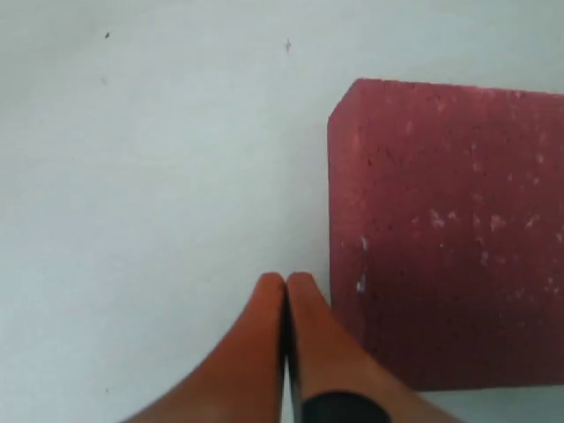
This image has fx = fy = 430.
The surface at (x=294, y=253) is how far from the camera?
0.207 meters.

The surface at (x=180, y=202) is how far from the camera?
0.203 meters.

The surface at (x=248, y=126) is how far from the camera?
0.217 meters.

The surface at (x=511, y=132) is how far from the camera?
0.175 meters.

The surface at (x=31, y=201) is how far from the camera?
0.191 meters.

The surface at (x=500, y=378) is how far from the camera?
0.153 meters.

